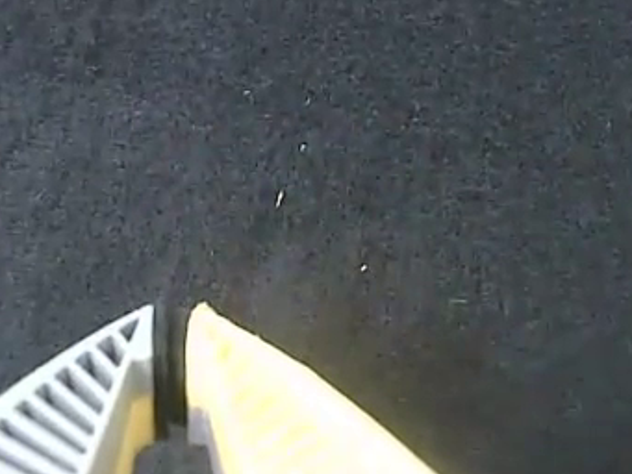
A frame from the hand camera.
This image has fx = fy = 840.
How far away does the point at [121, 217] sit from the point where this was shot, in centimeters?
18.3 cm.
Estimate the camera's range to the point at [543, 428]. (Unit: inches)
7.0 in or so.
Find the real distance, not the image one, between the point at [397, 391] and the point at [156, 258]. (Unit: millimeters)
About 57 mm, straight-line.
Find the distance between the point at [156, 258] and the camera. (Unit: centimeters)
I'd say 18.1 cm.
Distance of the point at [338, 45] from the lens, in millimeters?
The camera is 203 mm from the point at [338, 45].
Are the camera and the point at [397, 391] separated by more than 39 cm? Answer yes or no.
no
